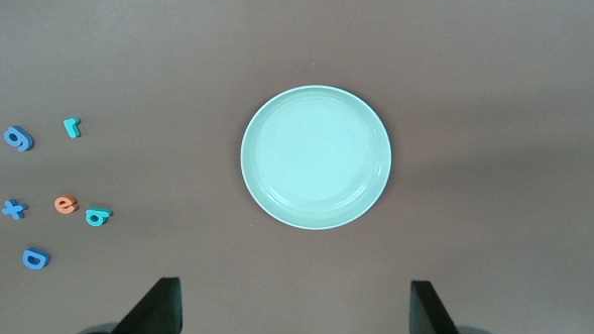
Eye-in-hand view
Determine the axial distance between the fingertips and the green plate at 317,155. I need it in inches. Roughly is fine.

15 inches.

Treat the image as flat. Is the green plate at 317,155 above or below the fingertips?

Above.

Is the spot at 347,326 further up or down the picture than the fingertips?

Down.

